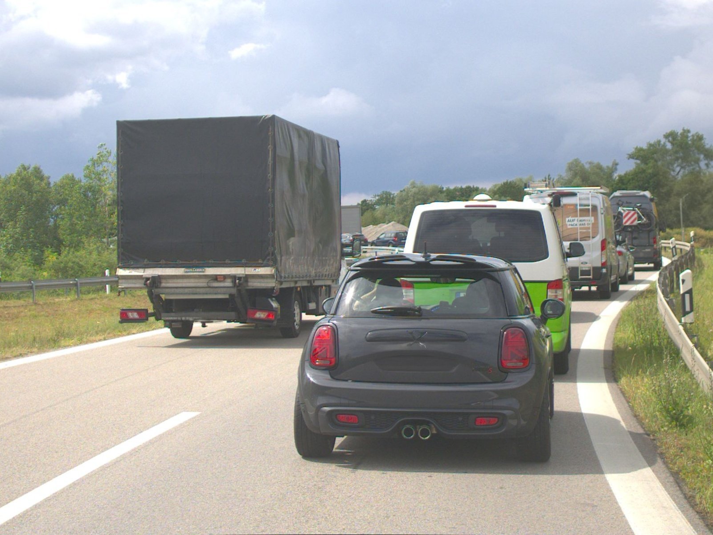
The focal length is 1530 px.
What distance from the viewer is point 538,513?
8.69m

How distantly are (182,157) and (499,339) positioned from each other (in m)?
12.0

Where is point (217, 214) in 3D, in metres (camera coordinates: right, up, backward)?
(-1.92, 0.73, -21.04)

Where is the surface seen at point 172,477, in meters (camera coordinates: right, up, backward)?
(-1.19, -1.35, -9.87)

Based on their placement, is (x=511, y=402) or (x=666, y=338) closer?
(x=511, y=402)

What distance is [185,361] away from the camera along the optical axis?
19.2 m

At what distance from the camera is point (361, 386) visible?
391 inches

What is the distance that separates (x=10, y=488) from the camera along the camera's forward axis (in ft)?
30.8

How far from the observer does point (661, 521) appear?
8367 millimetres

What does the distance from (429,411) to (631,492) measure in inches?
53.9

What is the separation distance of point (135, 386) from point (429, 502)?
24.8 feet

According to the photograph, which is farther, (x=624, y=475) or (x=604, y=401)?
(x=604, y=401)

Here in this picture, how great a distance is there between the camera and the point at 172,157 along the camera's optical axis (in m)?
21.3

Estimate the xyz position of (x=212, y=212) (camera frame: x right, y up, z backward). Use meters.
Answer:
(-2.00, 0.76, -21.08)

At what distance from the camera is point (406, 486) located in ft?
31.4

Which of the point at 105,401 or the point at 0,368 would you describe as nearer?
the point at 105,401

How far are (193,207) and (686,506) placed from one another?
13.1 m

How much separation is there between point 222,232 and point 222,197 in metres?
0.47

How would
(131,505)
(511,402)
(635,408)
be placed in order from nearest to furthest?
(131,505) < (511,402) < (635,408)

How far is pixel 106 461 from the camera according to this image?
10.4 meters

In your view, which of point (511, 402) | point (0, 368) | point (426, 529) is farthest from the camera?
point (0, 368)

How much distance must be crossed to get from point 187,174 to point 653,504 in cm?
1317

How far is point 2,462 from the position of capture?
34.8ft
